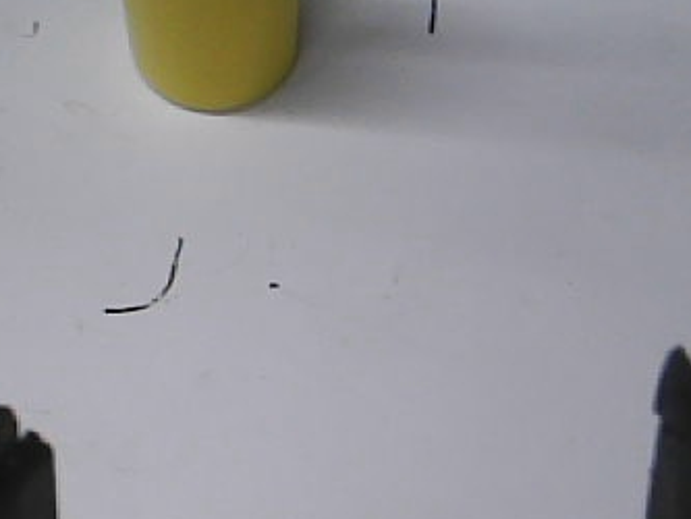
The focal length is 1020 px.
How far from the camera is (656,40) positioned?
1.350ft

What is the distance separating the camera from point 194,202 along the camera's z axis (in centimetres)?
36.2

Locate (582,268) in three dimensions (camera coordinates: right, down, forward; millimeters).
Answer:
(83, 3, 360)

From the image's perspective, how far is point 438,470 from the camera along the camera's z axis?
32.3cm

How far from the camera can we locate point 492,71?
399 millimetres

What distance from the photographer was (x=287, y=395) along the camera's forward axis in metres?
0.331

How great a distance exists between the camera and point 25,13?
15.53 inches

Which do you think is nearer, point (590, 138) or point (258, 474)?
point (258, 474)

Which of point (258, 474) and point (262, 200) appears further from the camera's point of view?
point (262, 200)

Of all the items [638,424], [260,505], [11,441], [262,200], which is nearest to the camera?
[11,441]

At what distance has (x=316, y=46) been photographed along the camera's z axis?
39.9 centimetres

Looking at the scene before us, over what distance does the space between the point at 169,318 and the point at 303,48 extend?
12.5 cm

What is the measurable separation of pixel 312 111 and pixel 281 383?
0.109 meters

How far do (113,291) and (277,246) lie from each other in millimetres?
58

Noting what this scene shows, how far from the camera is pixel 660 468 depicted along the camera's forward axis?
0.114 m

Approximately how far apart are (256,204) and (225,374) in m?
0.065

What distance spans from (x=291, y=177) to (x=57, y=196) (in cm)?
8.3

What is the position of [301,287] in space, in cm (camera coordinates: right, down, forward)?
(-1.5, 0.9, 34.9)

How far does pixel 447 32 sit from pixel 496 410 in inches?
6.20

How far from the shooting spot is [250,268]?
13.83 inches

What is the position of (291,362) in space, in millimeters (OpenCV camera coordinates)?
(-18, 33, 337)

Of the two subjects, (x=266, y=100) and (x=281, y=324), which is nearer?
(x=281, y=324)

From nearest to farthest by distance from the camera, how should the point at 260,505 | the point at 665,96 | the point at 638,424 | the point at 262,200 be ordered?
the point at 260,505 < the point at 638,424 < the point at 262,200 < the point at 665,96
